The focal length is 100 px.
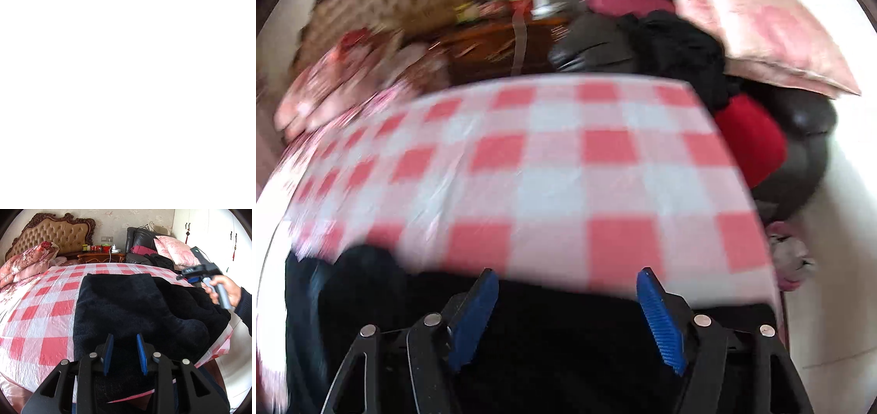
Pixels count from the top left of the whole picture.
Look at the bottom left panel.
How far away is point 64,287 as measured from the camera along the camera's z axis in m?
0.260

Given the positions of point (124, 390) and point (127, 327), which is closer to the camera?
point (124, 390)

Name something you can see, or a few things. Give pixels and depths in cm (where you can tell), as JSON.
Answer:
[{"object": "tufted headboard", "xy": [58, 232]}, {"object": "folded floral quilt", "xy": [28, 261]}, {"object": "black leather chair", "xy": [141, 239], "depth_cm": 98.3}, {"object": "pink pillow", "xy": [175, 250], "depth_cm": 74.3}, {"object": "wooden nightstand", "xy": [100, 256], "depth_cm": 96.0}, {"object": "red-and-white checked bed sheet", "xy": [47, 306], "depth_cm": 18.7}]

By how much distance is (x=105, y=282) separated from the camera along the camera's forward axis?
8.62 inches

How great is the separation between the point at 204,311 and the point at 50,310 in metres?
0.397

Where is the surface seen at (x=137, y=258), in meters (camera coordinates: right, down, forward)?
(0.106, -0.504, 0.795)

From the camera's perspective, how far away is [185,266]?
79.1 centimetres

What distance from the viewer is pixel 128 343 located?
5.13 inches

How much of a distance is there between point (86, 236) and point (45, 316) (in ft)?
4.747

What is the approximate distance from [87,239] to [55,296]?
1359mm

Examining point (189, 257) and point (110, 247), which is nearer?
point (189, 257)

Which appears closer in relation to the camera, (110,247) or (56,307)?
(56,307)

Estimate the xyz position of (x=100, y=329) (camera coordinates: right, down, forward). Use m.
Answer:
(-0.038, 0.024, 0.139)

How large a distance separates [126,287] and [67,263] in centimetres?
123.5

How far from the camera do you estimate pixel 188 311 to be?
210 mm

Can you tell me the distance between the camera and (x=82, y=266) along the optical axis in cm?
44.1

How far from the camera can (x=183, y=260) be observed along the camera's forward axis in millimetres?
722

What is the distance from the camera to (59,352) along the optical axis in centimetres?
12.2
